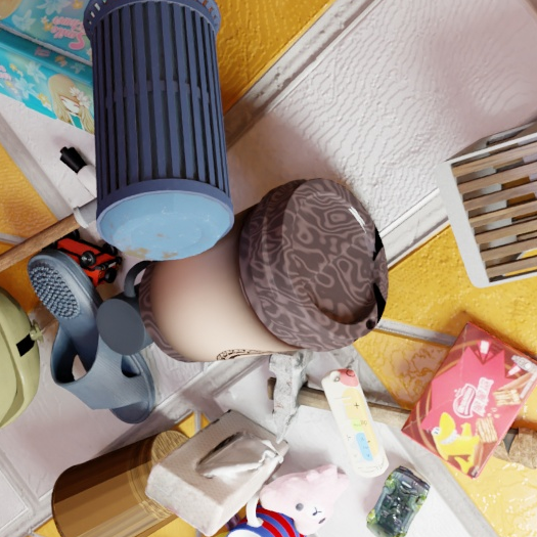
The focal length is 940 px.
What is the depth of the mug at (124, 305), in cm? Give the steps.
Opposite edges: (133, 265), (134, 354)
True span: about 10.6 cm
Span in pixels = sqrt((134 - 133)^2 + (354 - 265)^2) = 89 px
Depth = focal length * true span / span in pixels = 940 * 10.6 / 89 = 112.0 cm
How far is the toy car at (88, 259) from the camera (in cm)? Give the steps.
Opposite edges: (65, 236), (117, 278)
True span: about 8.2 cm
Span in pixels = sqrt((117 - 65)^2 + (278 - 236)^2) = 67 px
Depth = focal length * true span / span in pixels = 940 * 8.2 / 67 = 115.0 cm
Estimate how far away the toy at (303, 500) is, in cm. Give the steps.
Opposite edges: (337, 466), (296, 530)
True span: about 8.8 cm
Span in pixels = sqrt((337 - 296)^2 + (530 - 466)^2) = 76 px
Depth = focal length * true span / span in pixels = 940 * 8.8 / 76 = 108.8 cm
